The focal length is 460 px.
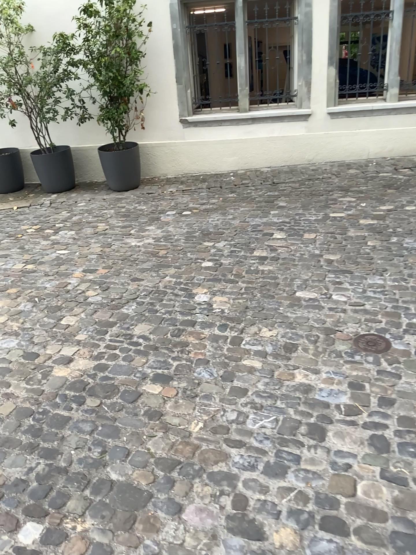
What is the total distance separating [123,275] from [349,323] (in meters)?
1.77

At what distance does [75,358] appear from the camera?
8.62ft

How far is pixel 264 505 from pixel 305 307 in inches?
55.3

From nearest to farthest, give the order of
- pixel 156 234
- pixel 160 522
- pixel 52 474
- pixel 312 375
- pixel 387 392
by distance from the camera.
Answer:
pixel 160 522 < pixel 52 474 < pixel 387 392 < pixel 312 375 < pixel 156 234

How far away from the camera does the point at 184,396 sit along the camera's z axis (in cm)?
223

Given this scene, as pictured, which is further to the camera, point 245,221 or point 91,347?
point 245,221

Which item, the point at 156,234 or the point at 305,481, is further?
the point at 156,234

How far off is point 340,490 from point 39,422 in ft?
4.48

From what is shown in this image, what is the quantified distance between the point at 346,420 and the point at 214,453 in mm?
580

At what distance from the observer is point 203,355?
252cm

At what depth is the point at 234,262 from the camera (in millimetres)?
3586

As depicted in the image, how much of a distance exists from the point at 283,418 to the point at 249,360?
466mm

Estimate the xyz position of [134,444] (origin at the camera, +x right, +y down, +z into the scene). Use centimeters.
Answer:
(-31, 74, 198)

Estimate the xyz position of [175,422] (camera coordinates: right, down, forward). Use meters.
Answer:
(-0.14, 0.68, 2.07)

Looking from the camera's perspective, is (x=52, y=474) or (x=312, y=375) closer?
(x=52, y=474)

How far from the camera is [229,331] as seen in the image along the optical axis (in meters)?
2.70

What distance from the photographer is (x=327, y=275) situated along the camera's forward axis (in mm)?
3217

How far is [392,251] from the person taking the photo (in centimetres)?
347

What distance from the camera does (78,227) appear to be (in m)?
4.88

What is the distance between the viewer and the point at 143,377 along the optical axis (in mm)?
2398

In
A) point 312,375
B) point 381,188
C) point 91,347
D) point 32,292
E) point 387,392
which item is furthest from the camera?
point 381,188

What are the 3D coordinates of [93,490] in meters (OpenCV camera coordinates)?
(-0.44, 0.84, 1.78)

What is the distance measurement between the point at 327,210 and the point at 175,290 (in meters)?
2.01
